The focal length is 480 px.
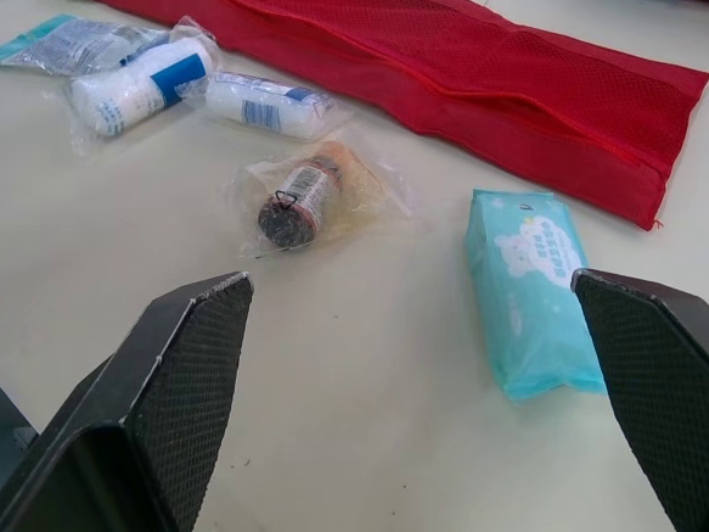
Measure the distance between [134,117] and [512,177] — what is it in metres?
0.21

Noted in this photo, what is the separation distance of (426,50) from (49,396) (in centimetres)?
28.4

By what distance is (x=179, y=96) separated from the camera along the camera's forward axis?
0.934ft

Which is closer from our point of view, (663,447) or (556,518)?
(663,447)

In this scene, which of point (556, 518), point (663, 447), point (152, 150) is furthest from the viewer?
point (152, 150)

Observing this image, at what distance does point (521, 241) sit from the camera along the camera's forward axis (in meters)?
0.19

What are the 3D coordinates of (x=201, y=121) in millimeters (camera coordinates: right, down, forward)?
(-87, -83, 271)

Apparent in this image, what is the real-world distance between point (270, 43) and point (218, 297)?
0.940ft

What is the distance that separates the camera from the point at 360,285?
0.640 feet

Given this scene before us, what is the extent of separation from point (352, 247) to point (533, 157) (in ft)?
0.37

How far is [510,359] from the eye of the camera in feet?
0.54

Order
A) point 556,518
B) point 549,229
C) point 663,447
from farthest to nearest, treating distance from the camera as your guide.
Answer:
point 549,229 > point 556,518 > point 663,447

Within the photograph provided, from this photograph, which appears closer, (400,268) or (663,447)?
(663,447)

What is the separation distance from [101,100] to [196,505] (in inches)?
10.01

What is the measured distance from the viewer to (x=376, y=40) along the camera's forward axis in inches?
12.46

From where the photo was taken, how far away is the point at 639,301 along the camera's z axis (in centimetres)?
7.7

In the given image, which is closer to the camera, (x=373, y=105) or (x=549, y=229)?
(x=549, y=229)

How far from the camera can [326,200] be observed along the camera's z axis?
0.22 meters

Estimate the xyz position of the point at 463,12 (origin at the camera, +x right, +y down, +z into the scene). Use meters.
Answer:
(0.083, -0.191, 0.351)

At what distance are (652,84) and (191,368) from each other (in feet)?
1.11

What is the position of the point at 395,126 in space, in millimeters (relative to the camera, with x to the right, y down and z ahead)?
(24, -80, 270)

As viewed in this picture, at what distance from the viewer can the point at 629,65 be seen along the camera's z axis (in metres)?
0.32

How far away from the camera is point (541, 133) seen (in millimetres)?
255
